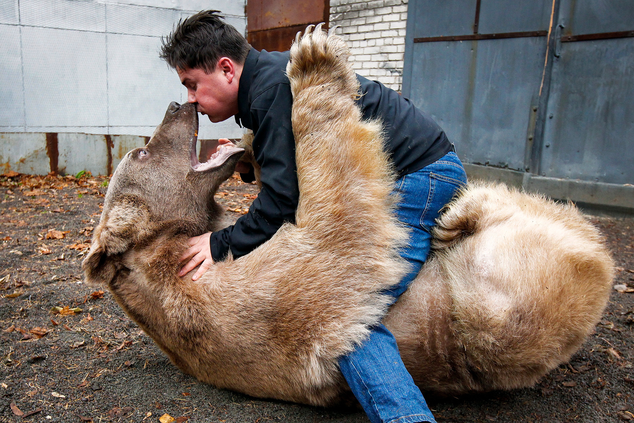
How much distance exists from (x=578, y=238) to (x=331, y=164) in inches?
57.0

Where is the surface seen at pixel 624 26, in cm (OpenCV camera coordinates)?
(420, -252, 647)

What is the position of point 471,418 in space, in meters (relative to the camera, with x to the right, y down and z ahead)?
(0.83, 1.11, 2.54)

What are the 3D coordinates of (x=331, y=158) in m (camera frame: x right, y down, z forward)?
(0.08, -0.29, 2.56)

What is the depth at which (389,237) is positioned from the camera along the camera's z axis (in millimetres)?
2553

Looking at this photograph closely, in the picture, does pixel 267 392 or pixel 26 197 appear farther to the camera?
pixel 26 197

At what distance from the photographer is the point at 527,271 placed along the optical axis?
246 cm

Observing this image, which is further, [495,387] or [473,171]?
[473,171]

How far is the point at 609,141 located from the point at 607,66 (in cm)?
107

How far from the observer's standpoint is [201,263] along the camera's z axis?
2742 millimetres

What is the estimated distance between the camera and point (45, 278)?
4477mm

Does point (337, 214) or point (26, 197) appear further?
point (26, 197)

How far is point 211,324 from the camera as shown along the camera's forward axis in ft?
8.35

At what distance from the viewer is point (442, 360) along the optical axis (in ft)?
8.40

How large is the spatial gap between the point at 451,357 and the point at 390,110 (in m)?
1.45

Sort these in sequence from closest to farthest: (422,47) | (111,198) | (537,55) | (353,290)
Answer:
(353,290) → (111,198) → (537,55) → (422,47)

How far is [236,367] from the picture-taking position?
2598 mm

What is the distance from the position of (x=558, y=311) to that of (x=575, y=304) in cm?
12

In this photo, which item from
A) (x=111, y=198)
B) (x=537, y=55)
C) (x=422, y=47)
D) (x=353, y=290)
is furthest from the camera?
(x=422, y=47)

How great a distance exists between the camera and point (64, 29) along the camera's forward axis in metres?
9.46

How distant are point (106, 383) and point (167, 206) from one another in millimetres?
1152

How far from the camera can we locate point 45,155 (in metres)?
9.33

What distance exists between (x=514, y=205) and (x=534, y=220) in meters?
0.17
